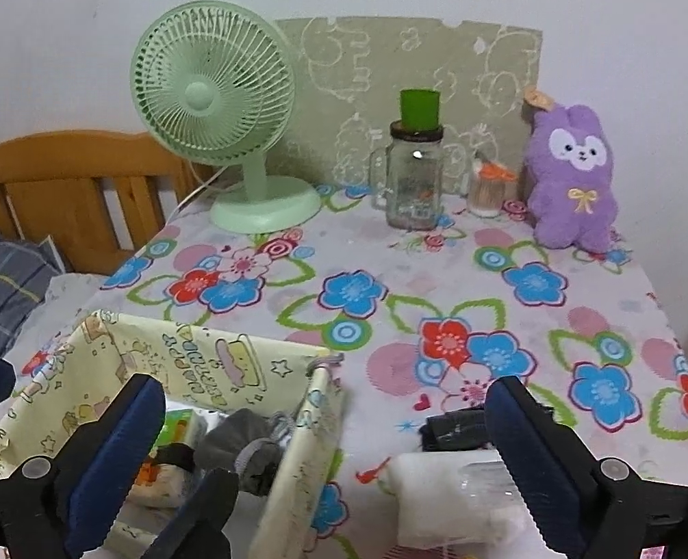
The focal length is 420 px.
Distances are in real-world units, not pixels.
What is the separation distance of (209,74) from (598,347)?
1.703 ft

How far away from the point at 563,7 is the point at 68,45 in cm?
92.4

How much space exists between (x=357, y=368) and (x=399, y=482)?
5.37 inches

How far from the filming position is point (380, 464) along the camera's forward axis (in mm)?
298

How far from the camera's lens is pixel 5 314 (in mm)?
712

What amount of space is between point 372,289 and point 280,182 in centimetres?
30.4

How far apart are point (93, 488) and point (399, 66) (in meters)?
0.654

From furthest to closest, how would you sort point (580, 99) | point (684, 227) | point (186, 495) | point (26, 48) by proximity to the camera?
point (26, 48), point (684, 227), point (580, 99), point (186, 495)

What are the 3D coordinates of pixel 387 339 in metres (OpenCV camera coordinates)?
(0.043, 0.059, 0.409)

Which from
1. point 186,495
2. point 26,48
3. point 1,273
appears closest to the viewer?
point 186,495

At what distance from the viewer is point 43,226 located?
0.908 meters

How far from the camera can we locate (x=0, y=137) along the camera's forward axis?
81.1 cm

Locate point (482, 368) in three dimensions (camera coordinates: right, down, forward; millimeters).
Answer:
(129, 83, 373)

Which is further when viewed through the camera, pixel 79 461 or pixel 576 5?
pixel 576 5

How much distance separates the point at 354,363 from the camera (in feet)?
1.267

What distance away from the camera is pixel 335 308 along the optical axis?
45.0cm

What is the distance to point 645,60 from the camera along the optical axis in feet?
1.546

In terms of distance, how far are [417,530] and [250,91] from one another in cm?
45.0

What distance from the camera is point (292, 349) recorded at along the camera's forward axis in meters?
0.268

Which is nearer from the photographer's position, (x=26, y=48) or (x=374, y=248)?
(x=374, y=248)

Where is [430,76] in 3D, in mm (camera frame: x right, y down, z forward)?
(136, -310, 587)

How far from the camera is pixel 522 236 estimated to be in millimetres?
563

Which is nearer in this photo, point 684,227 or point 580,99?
point 580,99
